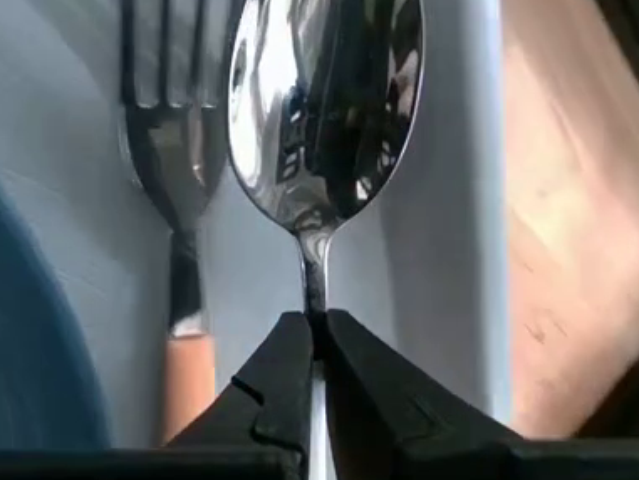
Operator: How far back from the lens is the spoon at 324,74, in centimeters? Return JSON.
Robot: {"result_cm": 10.1}
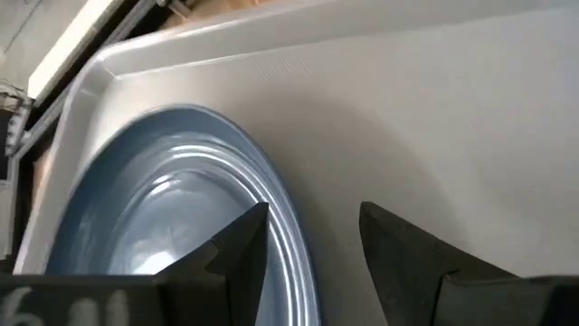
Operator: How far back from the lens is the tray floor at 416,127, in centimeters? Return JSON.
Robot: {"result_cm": 13.3}
